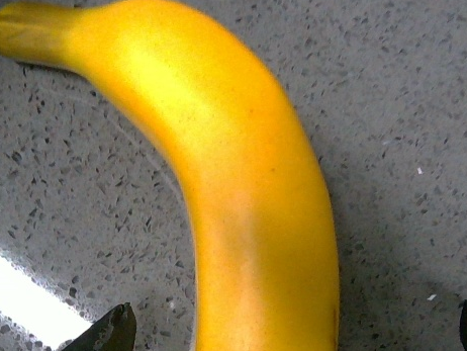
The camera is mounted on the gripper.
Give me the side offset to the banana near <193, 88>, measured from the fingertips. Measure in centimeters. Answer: 2.2 centimeters to the left
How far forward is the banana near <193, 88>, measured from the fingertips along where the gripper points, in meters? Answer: roughly 0.024 meters
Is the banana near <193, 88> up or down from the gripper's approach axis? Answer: up
